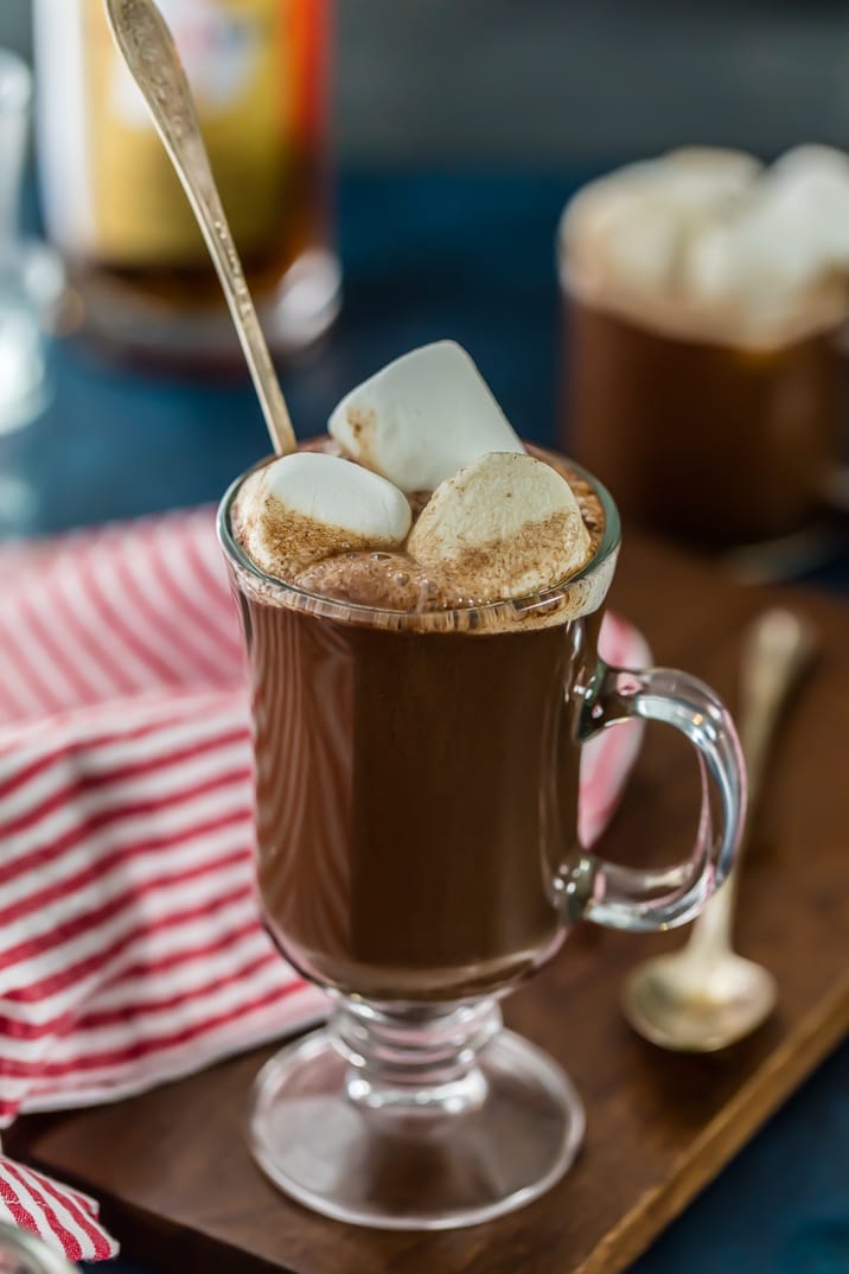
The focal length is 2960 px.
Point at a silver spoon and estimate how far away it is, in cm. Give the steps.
Location: (707, 961)
Edge pixels: (683, 1049), (786, 613)
Size in the image = √((786 − 683)² + (1049 − 613)²) = 448 px
Physical size ≈ 9.9 cm
Distance from the camera = focal length × physical size ÷ size in the image = 2960 × 9.9 ÷ 448 = 65.4 cm
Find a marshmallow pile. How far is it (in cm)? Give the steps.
Location: (429, 466)
Edge pixels: (251, 475), (576, 502)
Size in the image = √((576 − 251)² + (502 − 475)²) = 326 px
Physical size ≈ 6.1 cm
Distance from the camera = focal length × physical size ÷ size in the image = 2960 × 6.1 ÷ 326 = 55.4 cm
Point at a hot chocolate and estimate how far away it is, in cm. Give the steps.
Location: (434, 789)
Edge pixels: (434, 1222), (440, 343)
Size in the image = √((440 − 434)² + (1222 − 343)²) = 879 px
Physical size ≈ 16.9 cm
Distance from the camera = focal length × physical size ÷ size in the image = 2960 × 16.9 ÷ 879 = 56.9 cm
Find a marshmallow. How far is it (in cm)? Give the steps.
Location: (422, 419)
Edge pixels: (331, 432), (497, 407)
Size in the image = √((497 − 331)² + (432 − 407)²) = 168 px
Physical size ≈ 3.2 cm
Distance from the camera = focal length × physical size ÷ size in the image = 2960 × 3.2 ÷ 168 = 56.4 cm
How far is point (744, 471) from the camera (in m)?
0.866
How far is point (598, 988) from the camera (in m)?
0.657
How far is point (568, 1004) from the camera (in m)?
0.653
